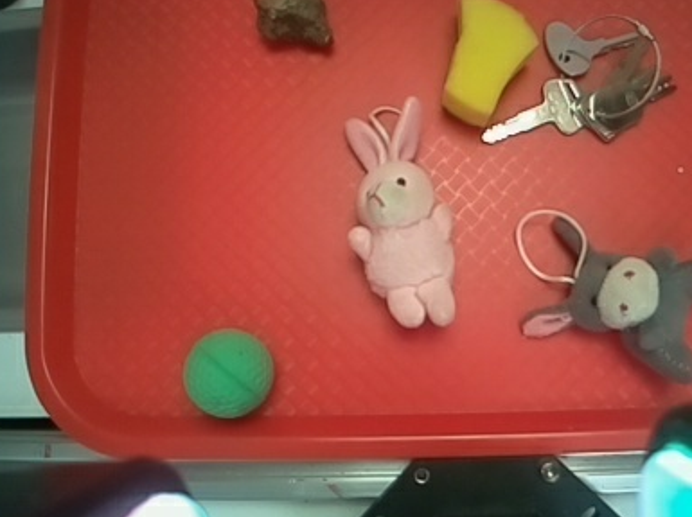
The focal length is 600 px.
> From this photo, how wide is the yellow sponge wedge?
Best guess: 1.3 in.
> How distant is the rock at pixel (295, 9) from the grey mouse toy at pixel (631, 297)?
About 8.2 in, straight-line.
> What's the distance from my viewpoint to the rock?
Somewhere near 11.1 in.
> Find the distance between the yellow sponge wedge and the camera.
10.9 in from the camera.
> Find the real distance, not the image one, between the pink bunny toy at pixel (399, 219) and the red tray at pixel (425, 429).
About 3.8 in, straight-line.
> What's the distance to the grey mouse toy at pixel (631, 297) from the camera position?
10.5 in, roughly.
